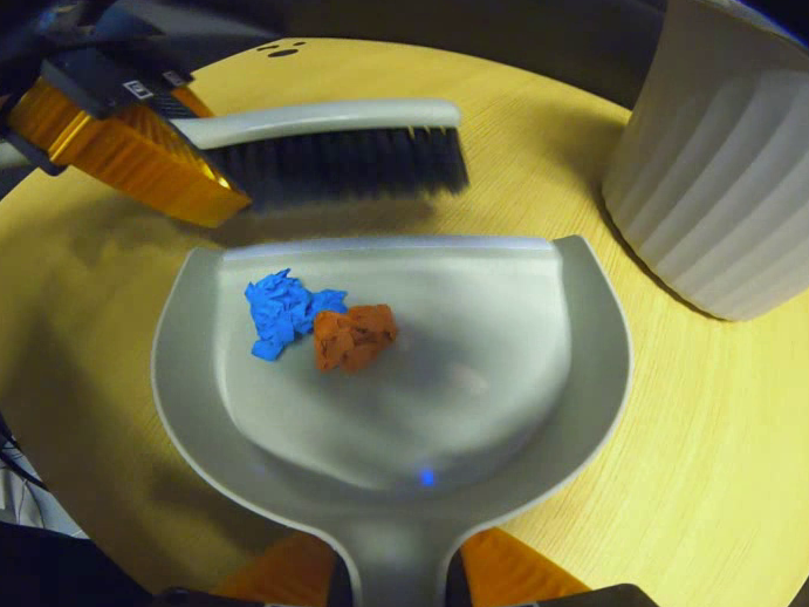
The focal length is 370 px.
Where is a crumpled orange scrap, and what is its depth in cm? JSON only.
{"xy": [352, 336], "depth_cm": 17.0}
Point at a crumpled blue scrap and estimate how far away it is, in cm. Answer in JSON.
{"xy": [280, 311], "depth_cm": 17.5}
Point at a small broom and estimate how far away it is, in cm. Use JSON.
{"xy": [337, 148], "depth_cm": 14.0}
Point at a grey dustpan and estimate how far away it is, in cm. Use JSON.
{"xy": [397, 435], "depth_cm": 15.7}
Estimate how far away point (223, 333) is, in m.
0.177
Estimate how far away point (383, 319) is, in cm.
17.2
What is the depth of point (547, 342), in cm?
16.6
